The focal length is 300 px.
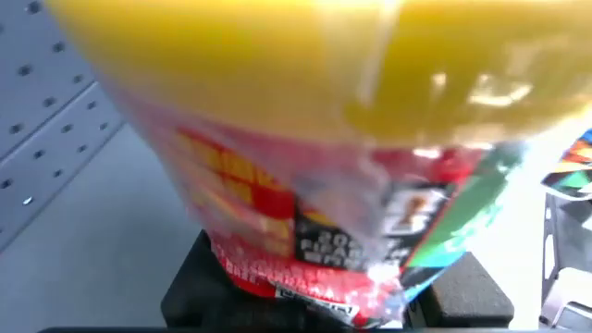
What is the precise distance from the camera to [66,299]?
19.0 centimetres

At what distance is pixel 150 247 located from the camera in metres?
0.214

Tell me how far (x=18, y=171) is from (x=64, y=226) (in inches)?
1.80

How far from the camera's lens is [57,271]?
0.649 ft

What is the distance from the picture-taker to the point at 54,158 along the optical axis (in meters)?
0.214

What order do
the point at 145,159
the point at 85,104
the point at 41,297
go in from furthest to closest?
the point at 145,159 > the point at 85,104 > the point at 41,297

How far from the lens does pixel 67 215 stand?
0.218 m

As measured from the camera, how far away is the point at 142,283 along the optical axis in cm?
20.0

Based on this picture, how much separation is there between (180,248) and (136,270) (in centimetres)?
3.1

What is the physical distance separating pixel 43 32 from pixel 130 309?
0.178 meters

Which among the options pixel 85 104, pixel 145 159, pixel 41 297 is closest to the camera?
pixel 41 297

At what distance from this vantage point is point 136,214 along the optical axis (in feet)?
0.743

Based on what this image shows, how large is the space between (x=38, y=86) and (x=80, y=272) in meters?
0.123

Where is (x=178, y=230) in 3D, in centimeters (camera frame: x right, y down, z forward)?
(-8.6, 4.3, 22.4)

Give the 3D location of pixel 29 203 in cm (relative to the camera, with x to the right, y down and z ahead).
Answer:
(-18.2, 2.1, 20.9)

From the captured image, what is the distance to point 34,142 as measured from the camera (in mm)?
197

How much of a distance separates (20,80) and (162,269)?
145 millimetres

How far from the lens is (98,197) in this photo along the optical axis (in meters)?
0.230

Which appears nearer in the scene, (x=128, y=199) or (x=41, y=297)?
(x=41, y=297)

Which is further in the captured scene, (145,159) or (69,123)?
(145,159)

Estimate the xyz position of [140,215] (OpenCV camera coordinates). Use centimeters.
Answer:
(-11.5, 3.2, 22.6)

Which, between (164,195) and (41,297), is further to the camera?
(164,195)
